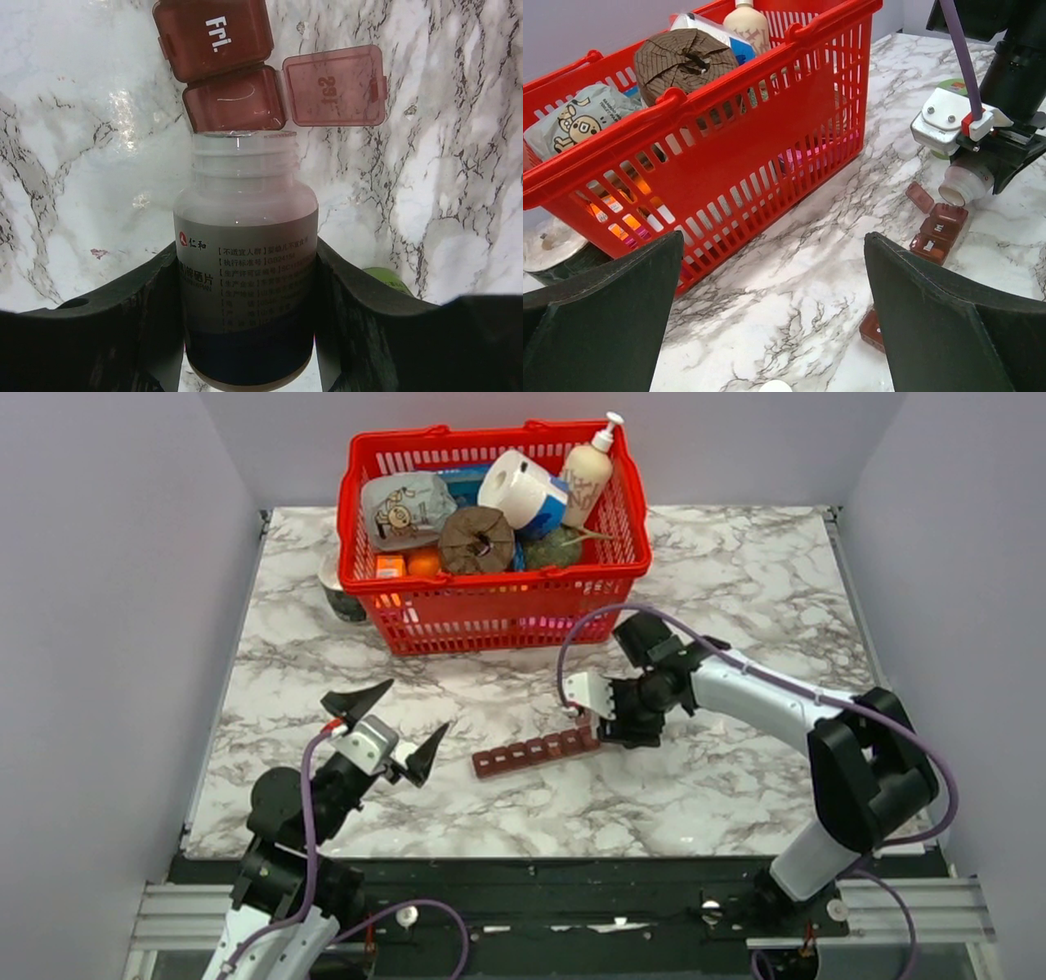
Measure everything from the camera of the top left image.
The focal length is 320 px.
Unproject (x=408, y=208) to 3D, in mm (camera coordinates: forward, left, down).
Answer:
(190, -86, 7)

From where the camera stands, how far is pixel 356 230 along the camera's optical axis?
0.631 ft

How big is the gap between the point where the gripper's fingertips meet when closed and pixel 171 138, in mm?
62

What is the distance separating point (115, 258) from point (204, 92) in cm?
11.2

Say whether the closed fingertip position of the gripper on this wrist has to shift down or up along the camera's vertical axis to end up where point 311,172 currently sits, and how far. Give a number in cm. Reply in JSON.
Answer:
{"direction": "up", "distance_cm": 3.3}

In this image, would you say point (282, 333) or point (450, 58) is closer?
point (282, 333)

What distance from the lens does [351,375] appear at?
0.244 ft

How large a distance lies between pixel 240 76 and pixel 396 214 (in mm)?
125

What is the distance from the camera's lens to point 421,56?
152 millimetres

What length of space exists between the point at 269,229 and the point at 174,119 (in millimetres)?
86

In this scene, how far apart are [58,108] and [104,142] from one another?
0.076 feet

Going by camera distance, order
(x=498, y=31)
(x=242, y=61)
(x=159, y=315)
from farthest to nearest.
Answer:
(x=498, y=31) > (x=242, y=61) > (x=159, y=315)

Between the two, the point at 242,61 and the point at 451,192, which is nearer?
the point at 242,61

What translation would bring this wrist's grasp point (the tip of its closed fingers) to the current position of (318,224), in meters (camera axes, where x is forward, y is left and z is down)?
(0.038, -0.038, -0.004)

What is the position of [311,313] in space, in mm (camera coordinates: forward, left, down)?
(114, -17, 41)

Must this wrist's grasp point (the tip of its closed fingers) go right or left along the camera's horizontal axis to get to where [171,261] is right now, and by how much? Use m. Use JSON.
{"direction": "left", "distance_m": 0.025}

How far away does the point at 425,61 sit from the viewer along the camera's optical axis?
0.15 meters

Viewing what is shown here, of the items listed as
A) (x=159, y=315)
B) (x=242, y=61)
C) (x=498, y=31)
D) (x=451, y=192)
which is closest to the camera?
(x=159, y=315)

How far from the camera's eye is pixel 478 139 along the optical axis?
17.5 centimetres

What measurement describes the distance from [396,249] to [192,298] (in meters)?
0.15

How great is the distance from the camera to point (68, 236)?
17.1 centimetres

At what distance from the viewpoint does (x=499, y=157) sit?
18.2 centimetres

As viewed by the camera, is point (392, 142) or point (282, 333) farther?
point (392, 142)

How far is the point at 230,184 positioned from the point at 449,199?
0.15 metres

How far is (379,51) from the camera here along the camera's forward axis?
0.10m

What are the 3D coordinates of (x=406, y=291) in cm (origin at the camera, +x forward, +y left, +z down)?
(19.0, -8.5, 5.6)

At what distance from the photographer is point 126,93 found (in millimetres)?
143
